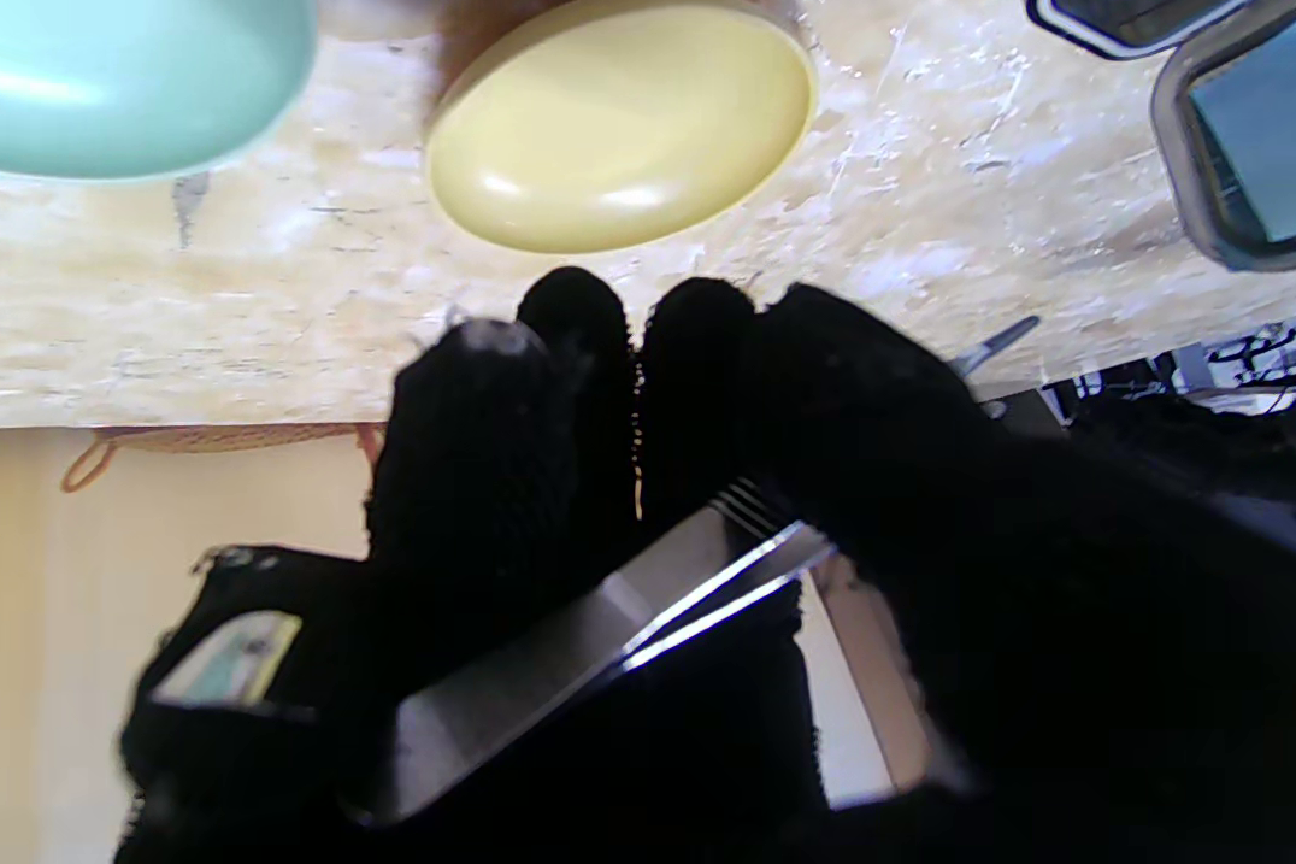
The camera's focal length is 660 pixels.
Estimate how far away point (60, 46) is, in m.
0.123
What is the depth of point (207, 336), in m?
0.291
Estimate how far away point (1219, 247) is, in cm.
15.5
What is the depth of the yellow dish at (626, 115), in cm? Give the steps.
Actual size ≈ 9.6 cm
Edges: (433, 125), (808, 125)
Apparent size = 808 - 433 = 375 px
Depth = focal length · actual size / apparent size = 660 · 9.6 / 375 = 16.9 cm
